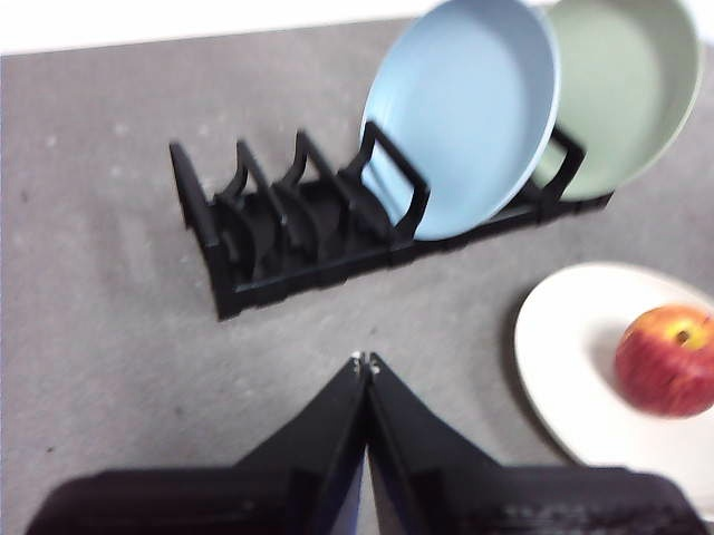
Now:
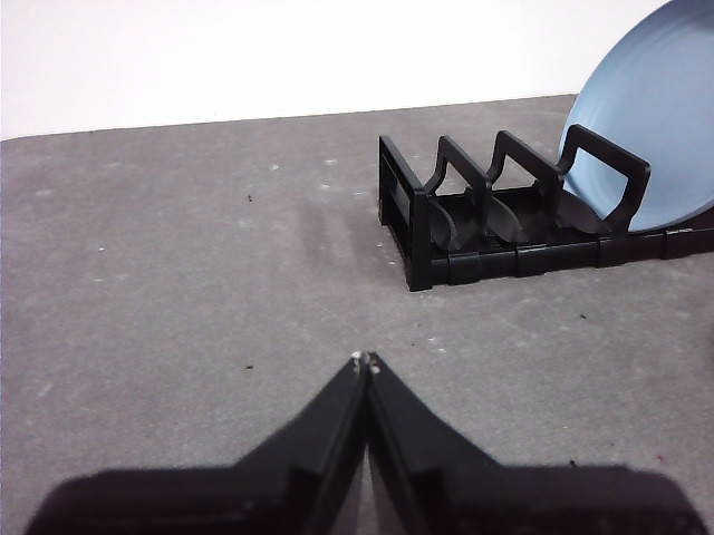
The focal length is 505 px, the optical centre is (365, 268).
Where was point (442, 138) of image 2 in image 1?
[240, 143]
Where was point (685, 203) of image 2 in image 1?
[459, 212]
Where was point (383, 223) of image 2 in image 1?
[187, 226]
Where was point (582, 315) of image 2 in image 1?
[373, 331]
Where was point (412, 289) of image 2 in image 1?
[220, 318]
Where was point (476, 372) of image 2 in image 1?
[280, 414]
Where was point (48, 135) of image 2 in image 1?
out of view
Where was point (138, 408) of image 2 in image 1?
out of view
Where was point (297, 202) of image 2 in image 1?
[84, 200]
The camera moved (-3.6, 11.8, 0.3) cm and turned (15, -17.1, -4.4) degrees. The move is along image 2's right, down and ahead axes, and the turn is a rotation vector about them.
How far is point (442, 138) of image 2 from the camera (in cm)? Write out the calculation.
Same point in image 1: (240, 143)
Lens distortion: small
With the camera's turn undone = (240, 143) rotated by (-15, 17.1, 4.4) degrees = (400, 277)
Parallax in y = 277 - 138 = 139 px
Pixels from centre = 277 - 268 = 9 px
Depth = (focal length · move down - pixels from centre · move ahead) / parallax = (505 · 11.8 - 9 · 0.3) / 139 = (5959 - 2.7) / 139 = 5956.3 / 139 = 42.9 cm
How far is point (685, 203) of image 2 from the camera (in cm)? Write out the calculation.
Same point in image 1: (459, 212)
Lens distortion: small
With the camera's turn undone = (459, 212) rotated by (-15, 17.1, 4.4) degrees = (631, 362)
Parallax in y = 362 - 203 = 159 px
Pixels from centre = 362 - 268 = 94 px
Depth = (focal length · move down - pixels from centre · move ahead) / parallax = (505 · 11.8 - 94 · 0.3) / 159 = (5959 - 28.2) / 159 = 5930.8 / 159 = 37.3 cm
